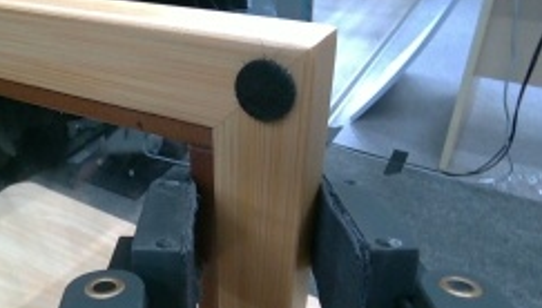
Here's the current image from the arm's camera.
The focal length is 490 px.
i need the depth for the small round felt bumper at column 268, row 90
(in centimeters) 8.0
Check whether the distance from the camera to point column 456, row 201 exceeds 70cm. yes
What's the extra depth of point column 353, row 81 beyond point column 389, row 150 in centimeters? 40.2
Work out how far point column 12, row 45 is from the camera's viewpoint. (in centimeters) 9.8
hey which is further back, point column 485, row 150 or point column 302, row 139 point column 485, row 150
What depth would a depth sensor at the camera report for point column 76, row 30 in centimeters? 8.9
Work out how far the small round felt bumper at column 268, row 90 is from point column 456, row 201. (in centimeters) 151.5
